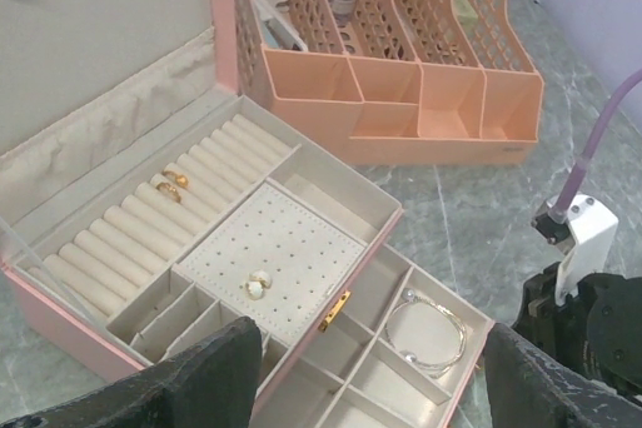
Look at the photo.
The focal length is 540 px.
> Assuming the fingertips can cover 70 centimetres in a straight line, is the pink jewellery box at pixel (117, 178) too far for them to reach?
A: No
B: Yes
A
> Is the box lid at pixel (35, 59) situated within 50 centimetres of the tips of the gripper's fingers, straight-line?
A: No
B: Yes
B
